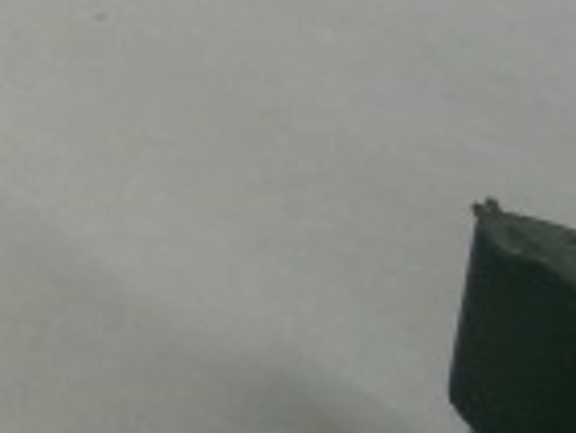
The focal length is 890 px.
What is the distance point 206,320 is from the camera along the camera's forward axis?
163mm

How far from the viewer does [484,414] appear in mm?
105

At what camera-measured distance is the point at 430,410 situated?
15.9 centimetres

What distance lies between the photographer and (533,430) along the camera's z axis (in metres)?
0.098
